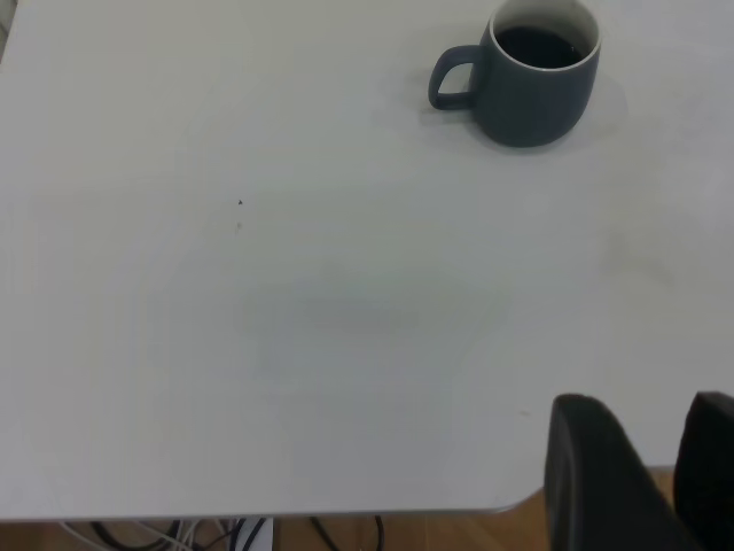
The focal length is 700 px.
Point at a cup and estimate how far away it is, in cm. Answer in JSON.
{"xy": [525, 100], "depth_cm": 51.5}
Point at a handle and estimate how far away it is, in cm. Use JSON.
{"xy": [462, 54], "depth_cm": 51.8}
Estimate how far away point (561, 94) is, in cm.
51.2
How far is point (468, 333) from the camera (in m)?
0.502
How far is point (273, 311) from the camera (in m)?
0.510
